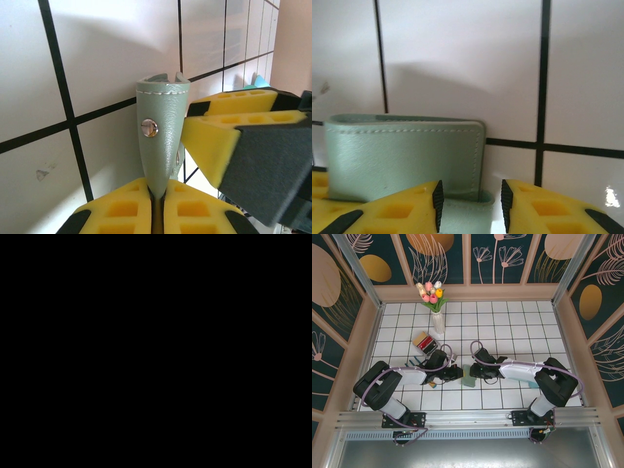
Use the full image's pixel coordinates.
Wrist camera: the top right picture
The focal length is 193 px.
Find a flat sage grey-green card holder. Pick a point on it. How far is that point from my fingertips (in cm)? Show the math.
Where the fingertips would meet: at (471, 189), depth ≈ 9.3 cm
Flat sage grey-green card holder: at (404, 156), depth ≈ 9.6 cm
Forward = object depth - fingertip depth = 9.6 - 9.3 = 0.3 cm
Right of the fingertips ≈ -3.4 cm
Down from the fingertips ≈ -1.6 cm
Total distance = sqrt(forward^2 + right^2 + down^2) = sqrt(0.3^2 + (-3.4)^2 + (-1.6)^2) = 3.8 cm
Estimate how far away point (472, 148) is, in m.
0.101
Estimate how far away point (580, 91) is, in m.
0.084
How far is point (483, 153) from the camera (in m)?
0.106
